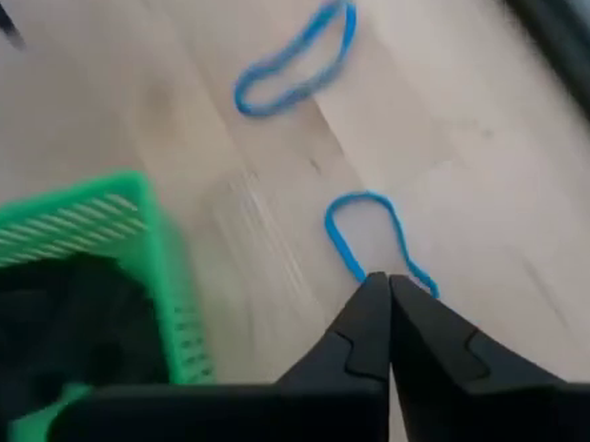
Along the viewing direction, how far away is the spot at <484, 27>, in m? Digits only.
0.212
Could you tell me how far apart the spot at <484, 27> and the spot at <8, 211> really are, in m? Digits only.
0.229
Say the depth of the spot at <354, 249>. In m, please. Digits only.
0.206
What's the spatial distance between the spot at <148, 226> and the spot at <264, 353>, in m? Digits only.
0.082
